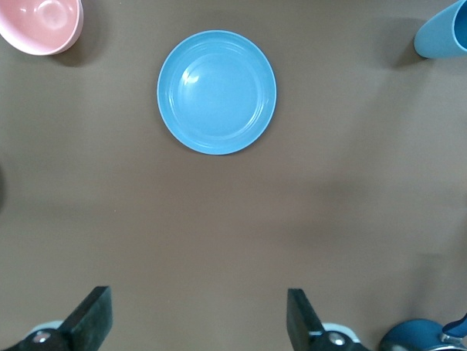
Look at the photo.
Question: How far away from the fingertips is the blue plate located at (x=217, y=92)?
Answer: 416 millimeters

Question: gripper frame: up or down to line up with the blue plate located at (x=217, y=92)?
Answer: up

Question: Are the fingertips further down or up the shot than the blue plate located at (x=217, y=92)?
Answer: down

